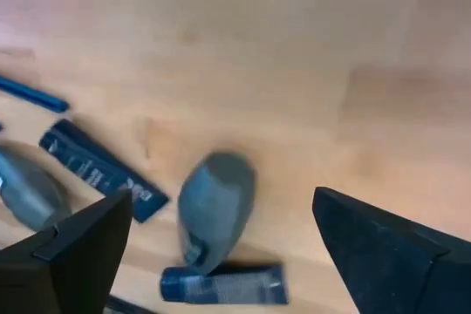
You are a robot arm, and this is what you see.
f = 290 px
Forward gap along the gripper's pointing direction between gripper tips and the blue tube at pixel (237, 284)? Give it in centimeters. 8.0
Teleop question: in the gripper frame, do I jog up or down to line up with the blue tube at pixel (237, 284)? down
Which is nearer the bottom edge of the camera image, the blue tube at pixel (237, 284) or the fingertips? the blue tube at pixel (237, 284)
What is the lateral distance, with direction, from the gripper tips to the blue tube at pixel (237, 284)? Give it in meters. right: 0.017
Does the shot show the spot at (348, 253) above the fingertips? no
